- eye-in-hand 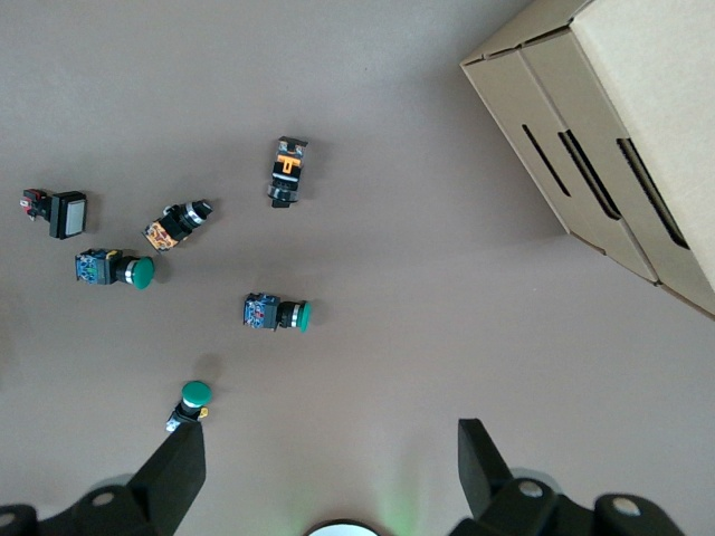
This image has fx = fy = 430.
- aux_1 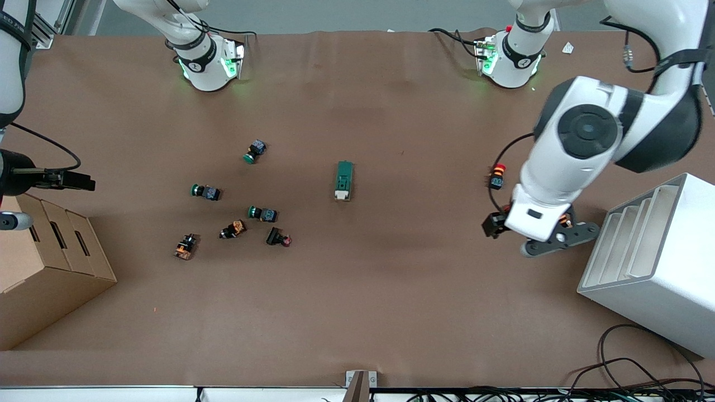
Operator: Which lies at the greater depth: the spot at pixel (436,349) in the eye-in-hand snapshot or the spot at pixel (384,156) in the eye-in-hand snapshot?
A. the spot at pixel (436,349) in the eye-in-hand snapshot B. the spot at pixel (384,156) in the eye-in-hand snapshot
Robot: A.
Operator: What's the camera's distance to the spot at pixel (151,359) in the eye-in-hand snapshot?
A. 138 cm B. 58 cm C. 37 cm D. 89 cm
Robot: B.
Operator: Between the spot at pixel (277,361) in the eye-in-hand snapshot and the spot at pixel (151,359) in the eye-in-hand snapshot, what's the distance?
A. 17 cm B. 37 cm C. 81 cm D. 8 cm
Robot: A.
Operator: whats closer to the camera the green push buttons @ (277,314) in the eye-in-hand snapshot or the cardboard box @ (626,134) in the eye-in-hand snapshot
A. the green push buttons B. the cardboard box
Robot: B.
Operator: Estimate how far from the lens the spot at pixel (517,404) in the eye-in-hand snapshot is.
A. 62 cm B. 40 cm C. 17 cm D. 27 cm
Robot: A.
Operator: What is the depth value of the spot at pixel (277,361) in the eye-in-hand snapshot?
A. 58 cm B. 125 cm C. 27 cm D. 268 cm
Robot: A.
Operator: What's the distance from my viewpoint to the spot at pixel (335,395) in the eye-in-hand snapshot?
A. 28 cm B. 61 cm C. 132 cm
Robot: B.
